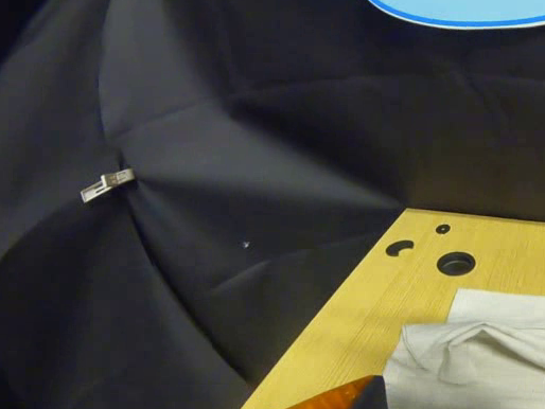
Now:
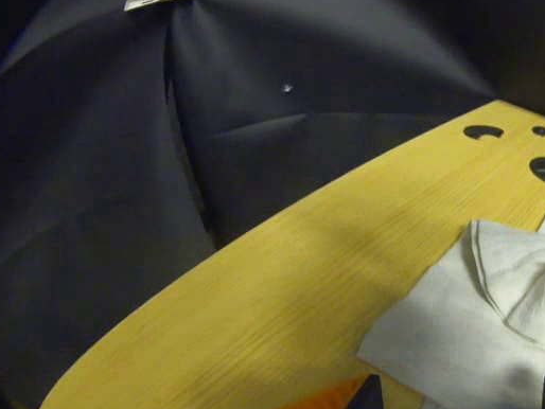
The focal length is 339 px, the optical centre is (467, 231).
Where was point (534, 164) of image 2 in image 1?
[440, 263]
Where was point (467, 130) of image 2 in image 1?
[388, 250]
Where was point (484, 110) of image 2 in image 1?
[398, 224]
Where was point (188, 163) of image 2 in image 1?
[192, 317]
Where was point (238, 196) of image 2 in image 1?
[240, 332]
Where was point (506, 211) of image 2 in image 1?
[425, 309]
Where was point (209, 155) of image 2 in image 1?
[206, 307]
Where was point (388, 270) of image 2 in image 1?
[366, 367]
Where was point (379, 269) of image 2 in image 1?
[361, 368]
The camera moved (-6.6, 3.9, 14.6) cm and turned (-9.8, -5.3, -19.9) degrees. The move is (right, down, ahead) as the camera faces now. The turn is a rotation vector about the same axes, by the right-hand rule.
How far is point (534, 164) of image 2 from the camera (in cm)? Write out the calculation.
In image 1: (440, 263)
Lens distortion: too large to triangulate
Depth by eye ≈ 33.3 cm
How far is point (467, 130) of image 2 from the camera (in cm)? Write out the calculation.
In image 1: (388, 250)
Lens distortion: too large to triangulate
Depth by eye ≈ 37.0 cm
